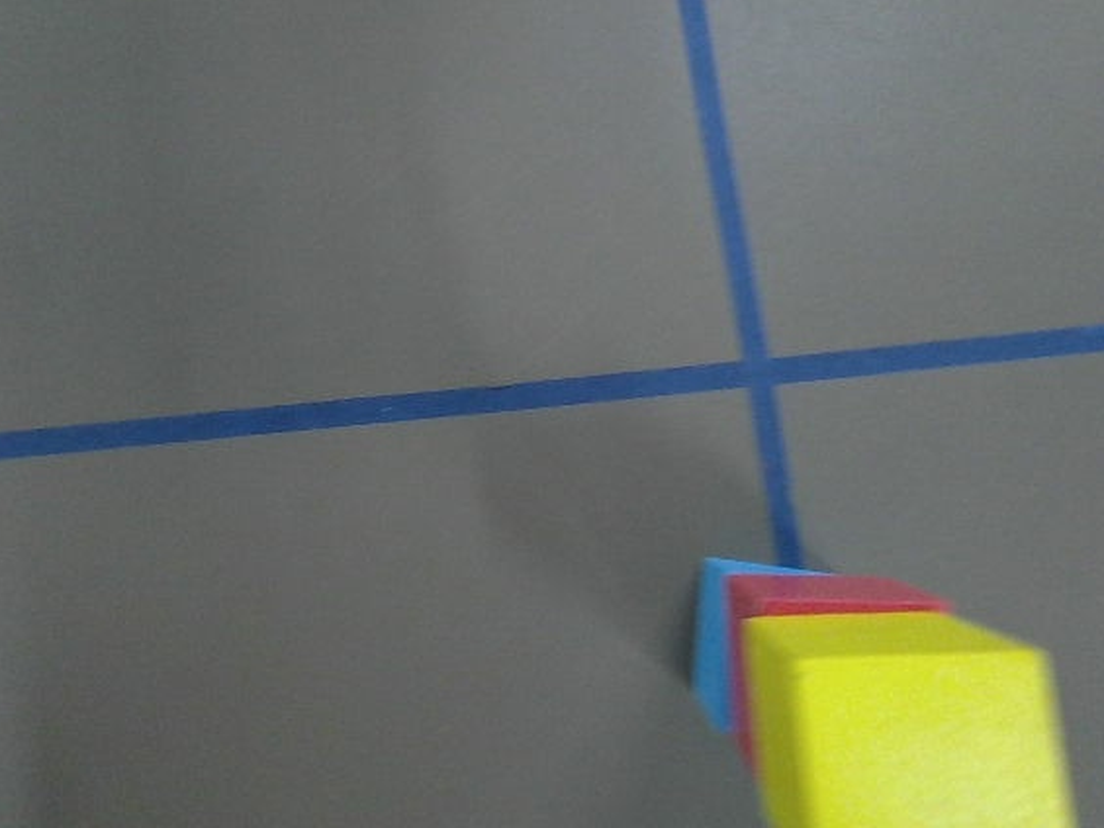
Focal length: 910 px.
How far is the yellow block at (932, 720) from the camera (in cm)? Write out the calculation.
Physical span ≈ 5.8 cm
Edges: (752, 720), (1058, 720)
Apparent span = 1058 - 752 = 306 px
Depth = focal length * physical span / apparent span = 910 * 5.8 / 306 = 17.2 cm
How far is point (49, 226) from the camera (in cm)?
33.5
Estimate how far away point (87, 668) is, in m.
0.320
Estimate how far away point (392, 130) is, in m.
0.337
